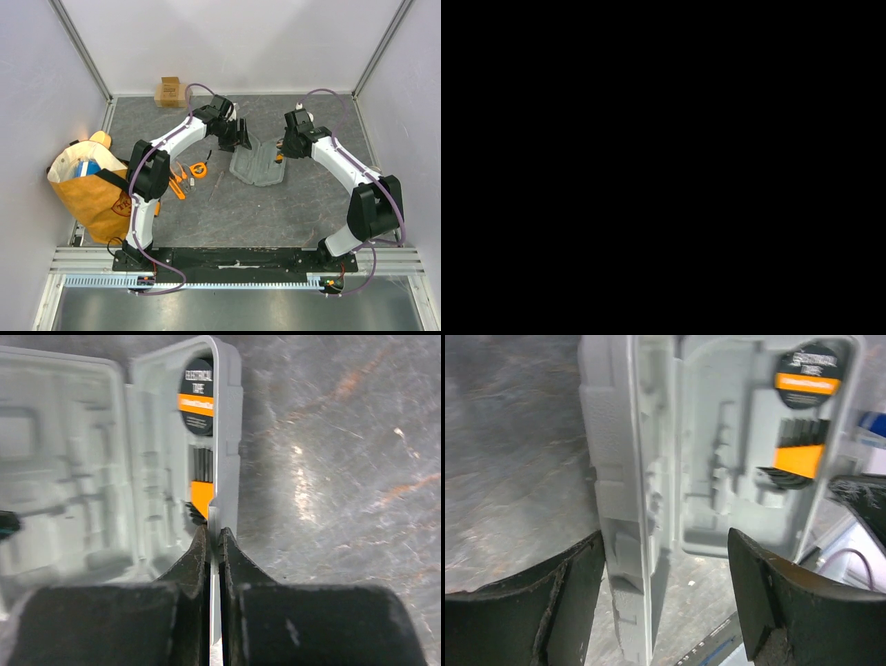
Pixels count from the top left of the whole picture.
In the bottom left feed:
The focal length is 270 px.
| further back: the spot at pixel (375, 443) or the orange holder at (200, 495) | the spot at pixel (375, 443) |
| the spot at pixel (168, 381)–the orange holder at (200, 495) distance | 95 millimetres |
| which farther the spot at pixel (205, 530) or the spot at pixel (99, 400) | the spot at pixel (99, 400) |
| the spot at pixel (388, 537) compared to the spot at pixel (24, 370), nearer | the spot at pixel (24, 370) |
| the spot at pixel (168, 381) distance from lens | 205 millimetres |
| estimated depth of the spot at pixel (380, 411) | 212 millimetres |
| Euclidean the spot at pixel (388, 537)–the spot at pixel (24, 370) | 326 millimetres |
